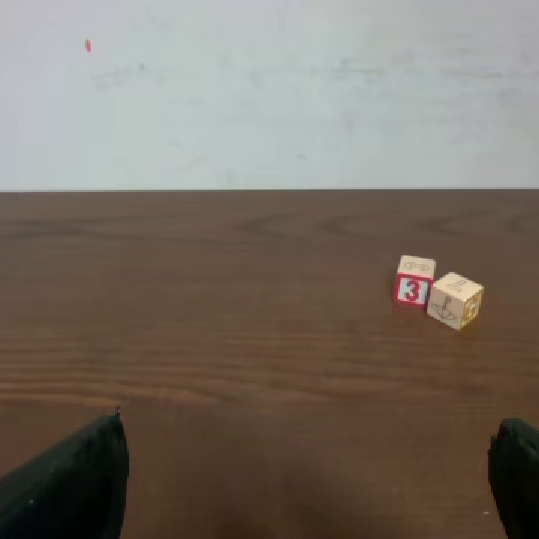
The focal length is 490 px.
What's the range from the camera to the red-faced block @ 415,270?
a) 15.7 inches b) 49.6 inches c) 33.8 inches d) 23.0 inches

a

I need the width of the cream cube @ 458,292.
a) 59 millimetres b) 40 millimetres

b

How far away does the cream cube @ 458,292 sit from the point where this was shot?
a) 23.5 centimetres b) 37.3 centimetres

b

